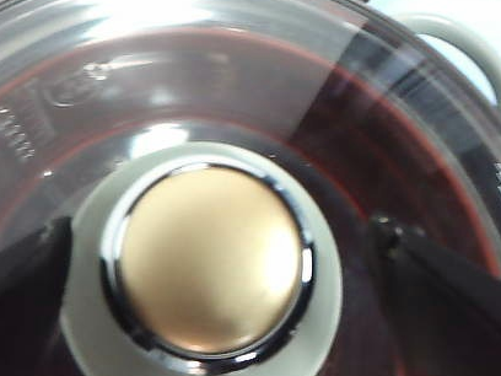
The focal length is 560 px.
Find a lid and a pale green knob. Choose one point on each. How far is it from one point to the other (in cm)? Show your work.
Lid: at (187, 59), depth ≈ 22.1 cm
Pale green knob: at (209, 268), depth ≈ 11.5 cm
Gap across the image ≈ 5.6 cm
Depth gap = 22.1 - 11.5 = 10.6 cm
Distance = sqrt(gap across the image^2 + depth gap^2) = sqrt(5.6^2 + 10.6^2) = 12.0 cm
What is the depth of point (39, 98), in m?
0.21
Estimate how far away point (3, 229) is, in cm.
21.6
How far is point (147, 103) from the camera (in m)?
0.23
